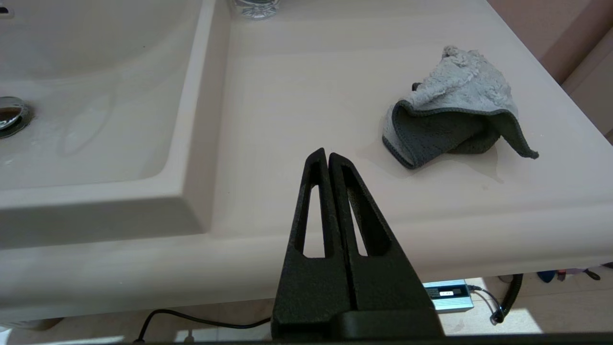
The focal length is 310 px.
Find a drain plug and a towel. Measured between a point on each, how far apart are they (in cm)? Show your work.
Drain plug: pixel (16, 115), depth ≈ 37.1 cm
Towel: pixel (456, 113), depth ≈ 25.7 cm
Offset in the image plane ≈ 48.2 cm
Depth offset = 37.1 - 25.7 = 11.4 cm
Straight-line distance = √(offset in the image plane² + depth offset²) = √(48.2² + 11.4²) = 49.5 cm
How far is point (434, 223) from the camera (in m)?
0.246
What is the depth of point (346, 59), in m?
0.354
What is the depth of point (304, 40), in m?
0.375
